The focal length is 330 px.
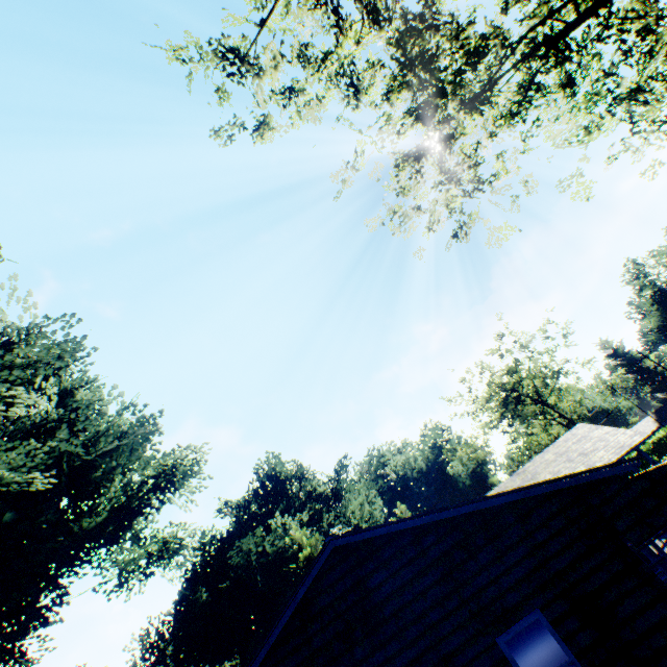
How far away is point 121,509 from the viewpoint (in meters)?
26.9

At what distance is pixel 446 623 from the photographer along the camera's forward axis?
693 cm

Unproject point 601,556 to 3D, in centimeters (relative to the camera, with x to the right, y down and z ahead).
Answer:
(518, 430, 644)

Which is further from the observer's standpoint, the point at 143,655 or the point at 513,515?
the point at 143,655

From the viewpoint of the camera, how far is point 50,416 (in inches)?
895

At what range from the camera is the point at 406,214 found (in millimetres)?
16688

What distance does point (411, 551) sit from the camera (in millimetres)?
7762

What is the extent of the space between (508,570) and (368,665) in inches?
143

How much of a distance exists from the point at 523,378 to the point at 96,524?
46539mm

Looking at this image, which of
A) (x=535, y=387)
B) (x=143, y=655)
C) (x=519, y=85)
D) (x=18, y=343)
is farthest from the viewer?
(x=535, y=387)

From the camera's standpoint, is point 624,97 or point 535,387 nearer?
point 624,97

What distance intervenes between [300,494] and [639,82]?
51.9 metres

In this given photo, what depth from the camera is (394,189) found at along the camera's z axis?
1473 centimetres

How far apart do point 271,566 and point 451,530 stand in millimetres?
40348

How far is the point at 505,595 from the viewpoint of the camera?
22.1 feet

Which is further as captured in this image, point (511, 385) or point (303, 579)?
point (511, 385)

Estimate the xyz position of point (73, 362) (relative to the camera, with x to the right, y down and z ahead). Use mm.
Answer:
(-21454, 2365, 27516)

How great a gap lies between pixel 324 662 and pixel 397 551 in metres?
2.84

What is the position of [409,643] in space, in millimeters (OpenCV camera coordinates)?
(1594, 6540, 7035)

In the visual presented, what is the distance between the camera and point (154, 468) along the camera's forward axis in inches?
1125

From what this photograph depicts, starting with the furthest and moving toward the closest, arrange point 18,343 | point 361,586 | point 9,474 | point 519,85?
point 18,343 → point 9,474 → point 519,85 → point 361,586

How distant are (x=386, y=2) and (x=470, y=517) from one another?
492 inches

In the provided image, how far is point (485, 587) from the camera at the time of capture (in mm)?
6938
